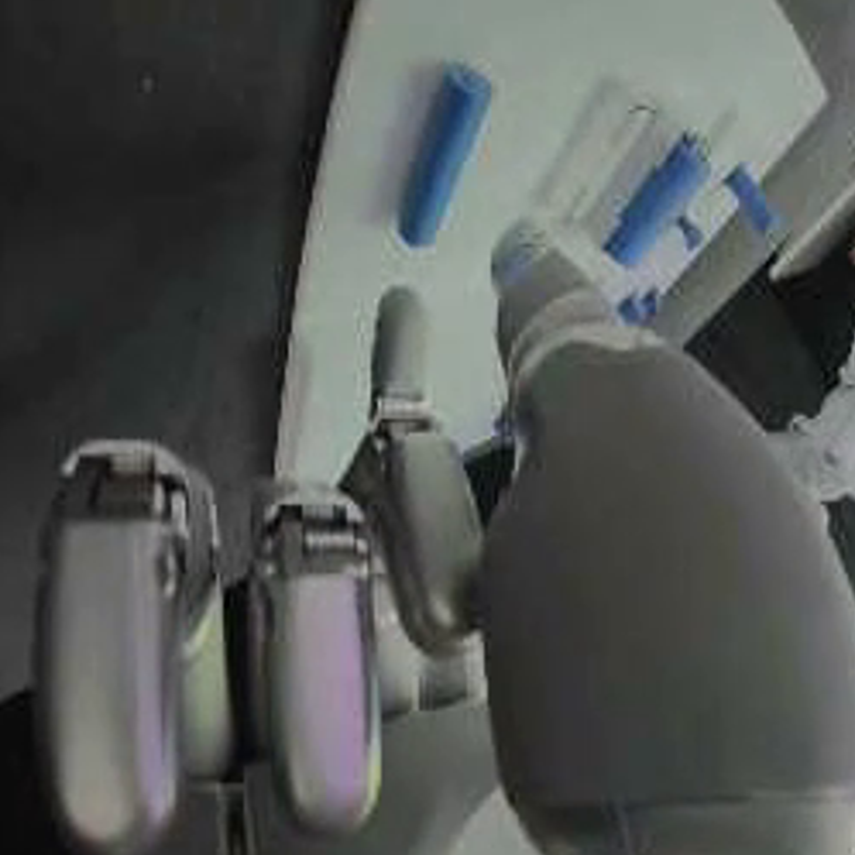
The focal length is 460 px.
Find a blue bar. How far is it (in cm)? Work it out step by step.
Position in the image: (458, 108)
Endpoints: (413, 246), (472, 70)
Size in pixels = sqrt((472 - 413)**2 + (246 - 70)**2) = 186 px
Physical size ~ 4.9 cm
Depth = focal length * physical size / size in pixels = 460 * 4.9 / 186 = 12.1 cm
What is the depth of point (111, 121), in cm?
7.6
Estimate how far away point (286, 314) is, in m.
0.166
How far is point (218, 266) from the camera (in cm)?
12.8
